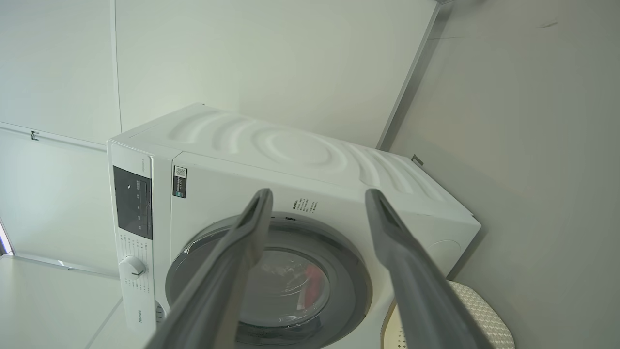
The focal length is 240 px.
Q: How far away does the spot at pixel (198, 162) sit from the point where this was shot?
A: 0.41 metres
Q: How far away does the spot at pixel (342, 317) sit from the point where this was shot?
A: 0.60 metres
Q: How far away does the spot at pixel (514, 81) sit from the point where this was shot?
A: 0.52 metres
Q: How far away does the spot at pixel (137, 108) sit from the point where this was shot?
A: 0.90 metres
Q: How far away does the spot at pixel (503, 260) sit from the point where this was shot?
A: 0.47 metres
